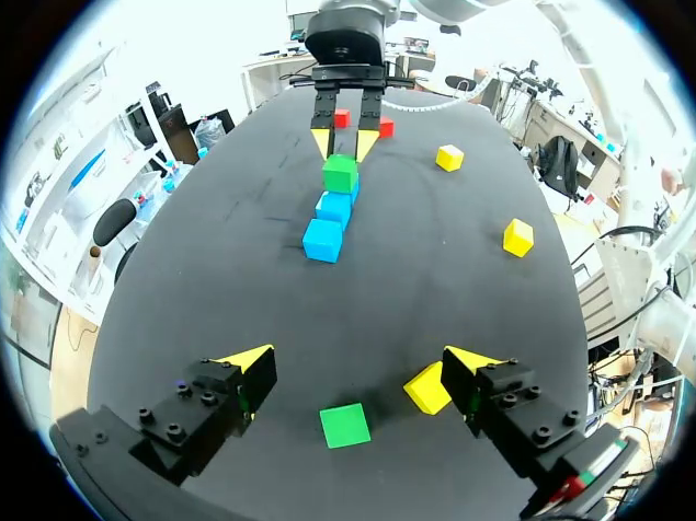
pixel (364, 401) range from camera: 163mm
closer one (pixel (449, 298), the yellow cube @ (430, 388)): the yellow cube @ (430, 388)
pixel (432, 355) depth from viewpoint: 180mm
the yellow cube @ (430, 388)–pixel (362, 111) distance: 260mm
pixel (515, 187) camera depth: 306mm
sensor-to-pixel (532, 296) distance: 202mm
